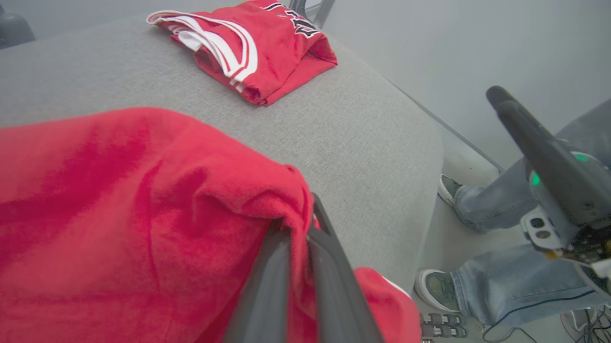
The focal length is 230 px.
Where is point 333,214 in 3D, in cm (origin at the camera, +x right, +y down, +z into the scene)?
(2.9, 3.3, 23.9)

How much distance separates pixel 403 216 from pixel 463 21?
0.863 meters

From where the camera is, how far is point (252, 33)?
28.4cm

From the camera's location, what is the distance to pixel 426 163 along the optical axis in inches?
14.26

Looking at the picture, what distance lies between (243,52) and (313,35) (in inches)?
4.32

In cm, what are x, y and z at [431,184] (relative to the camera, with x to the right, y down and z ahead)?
(18.5, 0.4, 34.0)

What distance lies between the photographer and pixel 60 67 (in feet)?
0.663

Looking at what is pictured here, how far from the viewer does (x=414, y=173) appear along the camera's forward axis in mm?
337

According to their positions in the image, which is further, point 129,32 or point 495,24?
point 495,24

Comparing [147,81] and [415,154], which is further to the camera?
[415,154]

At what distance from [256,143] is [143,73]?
0.134m

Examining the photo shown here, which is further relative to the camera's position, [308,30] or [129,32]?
[308,30]

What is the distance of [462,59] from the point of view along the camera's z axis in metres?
0.816

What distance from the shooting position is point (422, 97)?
92.6 cm

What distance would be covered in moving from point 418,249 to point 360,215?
0.281 feet

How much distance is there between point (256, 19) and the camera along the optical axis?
295 millimetres

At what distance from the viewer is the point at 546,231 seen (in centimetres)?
14.3
